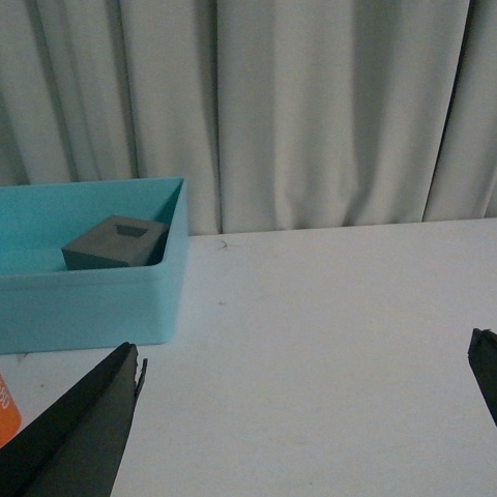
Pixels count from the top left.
the blue box near (x=33, y=313) forward distance from tips along the gripper's axis: 0.246 m.
the square-recess cube near (x=121, y=242) sideways distance from gripper: Left 0.159 m.
the square-recess cube near (x=121, y=242) along-axis offset from the jaw tips: 0.333 m.
the blue box near (x=33, y=313) lateral offset from the jaws: Left 0.228 m.
